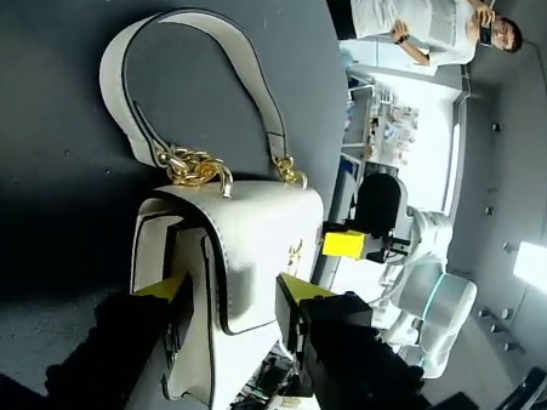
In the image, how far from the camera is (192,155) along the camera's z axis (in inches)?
4.51

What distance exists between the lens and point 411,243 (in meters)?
0.352

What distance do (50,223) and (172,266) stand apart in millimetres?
54

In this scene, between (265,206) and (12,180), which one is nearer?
(12,180)

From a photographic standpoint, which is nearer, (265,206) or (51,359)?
(51,359)

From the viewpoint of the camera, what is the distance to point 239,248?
109 mm

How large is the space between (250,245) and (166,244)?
0.127 ft

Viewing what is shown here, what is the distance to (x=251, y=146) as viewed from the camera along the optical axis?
202mm

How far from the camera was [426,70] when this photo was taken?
3.768 metres

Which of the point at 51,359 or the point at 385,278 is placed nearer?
the point at 51,359

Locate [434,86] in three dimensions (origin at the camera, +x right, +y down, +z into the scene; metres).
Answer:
(3.395, -2.255, 4.067)

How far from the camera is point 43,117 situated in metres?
0.056

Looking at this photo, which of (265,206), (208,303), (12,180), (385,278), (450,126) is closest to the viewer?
(12,180)

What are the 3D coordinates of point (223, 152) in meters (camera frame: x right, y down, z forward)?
(-0.033, -0.035, 0.167)

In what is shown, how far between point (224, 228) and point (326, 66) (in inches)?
16.20

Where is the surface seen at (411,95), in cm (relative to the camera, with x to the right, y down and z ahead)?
(303.2, -221.0, 453.5)

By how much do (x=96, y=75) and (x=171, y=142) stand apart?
0.178 feet

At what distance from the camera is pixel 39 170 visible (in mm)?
60

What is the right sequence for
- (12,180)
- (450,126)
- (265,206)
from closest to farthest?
(12,180)
(265,206)
(450,126)

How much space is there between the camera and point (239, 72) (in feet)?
0.511

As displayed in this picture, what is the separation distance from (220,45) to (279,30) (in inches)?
4.10

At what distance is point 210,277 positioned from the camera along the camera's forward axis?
3.81 inches

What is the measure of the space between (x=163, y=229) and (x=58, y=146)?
0.055m
